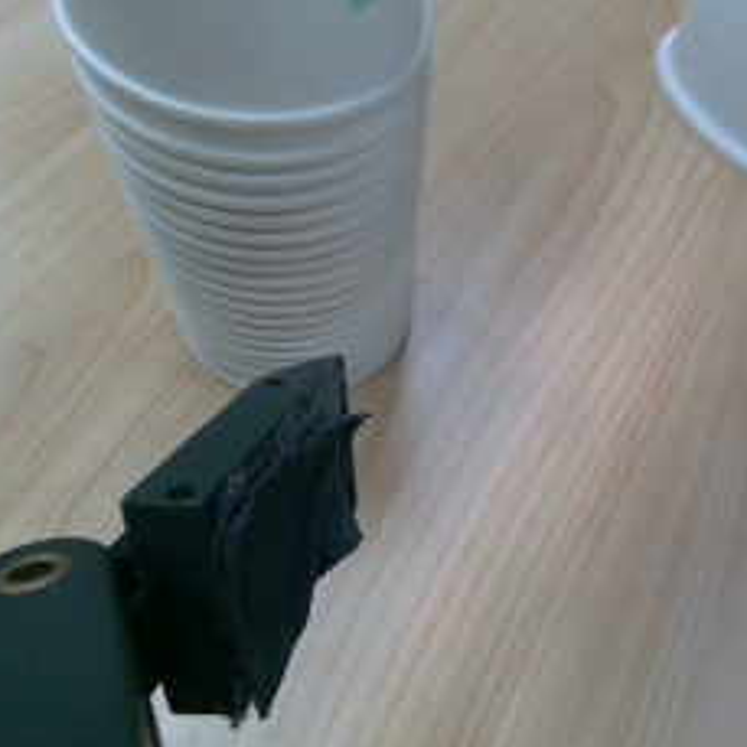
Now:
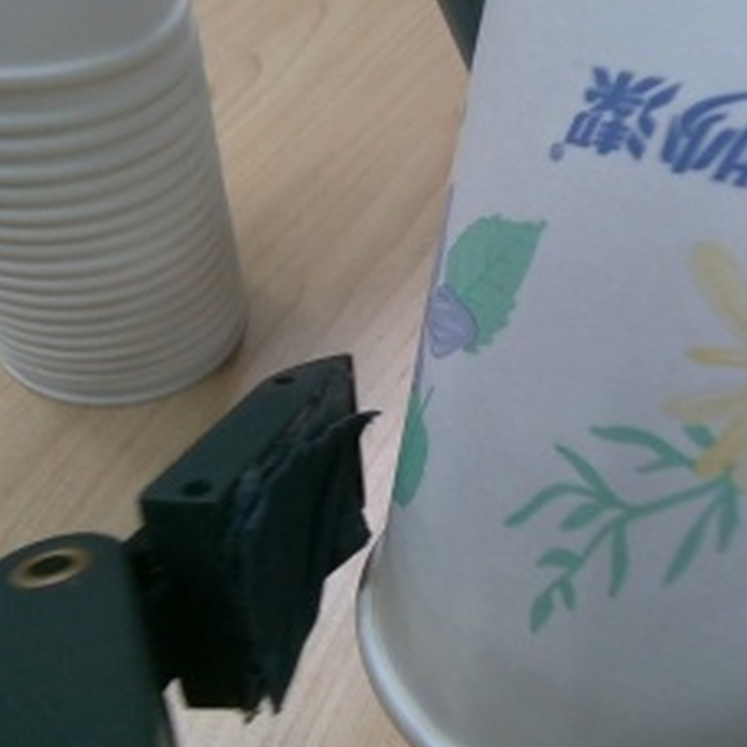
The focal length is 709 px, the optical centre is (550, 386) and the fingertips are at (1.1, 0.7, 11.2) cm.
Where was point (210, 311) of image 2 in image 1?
[389, 316]
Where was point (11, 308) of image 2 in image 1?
[222, 313]
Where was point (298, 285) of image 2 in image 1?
[457, 277]
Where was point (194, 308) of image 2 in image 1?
[377, 314]
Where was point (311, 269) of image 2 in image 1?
[469, 258]
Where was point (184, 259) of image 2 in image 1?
[377, 275]
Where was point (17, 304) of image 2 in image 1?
[228, 310]
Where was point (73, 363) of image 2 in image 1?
[267, 361]
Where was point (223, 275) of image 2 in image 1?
[404, 284]
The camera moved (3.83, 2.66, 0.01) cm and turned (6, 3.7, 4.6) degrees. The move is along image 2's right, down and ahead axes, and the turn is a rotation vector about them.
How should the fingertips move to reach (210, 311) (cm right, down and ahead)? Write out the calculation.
In image 1: (389, 316)
Lens distortion: small
Without the rotation = (389, 316) rotated by (-6, -3.7, -4.6) degrees = (339, 405)
Disparity in x = 339 - 210 = 129 px
Pixels from centre = 339 - 550 = -211 px
Depth = (focal length × move right - pixels from centre × move ahead) / disparity = (709 × 3.83 - (-211) × 0.01) / 129 = (2715.47 - (-2.11)) / 129 = 2717.58 / 129 = 21.1 cm
Right of the camera = (x - centre x) × depth / focal length = (210 - 550) × 21.1 / 709 = -10.1 cm
Down from the camera = (y - centre y) × depth / focal length = (311 - 386) × 21.1 / 709 = -2.2 cm
Offset = (right, down, depth) - fingertips = (-10.1, -2.2, 21.1) - (1.1, 0.7, 11.2) = (-11.2, -2.9, 9.9) cm
Would the fingertips close on that exact spot? no
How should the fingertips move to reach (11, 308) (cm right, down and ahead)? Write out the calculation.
In image 1: (222, 313)
Lens distortion: small
Without the rotation = (222, 313) rotated by (-6, -3.7, -4.6) degrees = (164, 415)
Disparity in x = 164 - 11 = 153 px
Pixels from centre = 164 - 550 = -386 px
Depth = (focal length × move right - pixels from centre × move ahead) / disparity = (709 × 3.83 - (-386) × 0.01) / 153 = (2715.47 - (-3.86)) / 153 = 2719.33 / 153 = 17.8 cm
Right of the camera ≈ -13.7 cm
Down from the camera ≈ -2.0 cm
Offset = (right, down, depth) - fingertips = (-13.7, -2.0, 17.8) - (1.1, 0.7, 11.2) = (-14.8, -2.7, 6.6) cm
Would the fingertips close on that exact spot? no
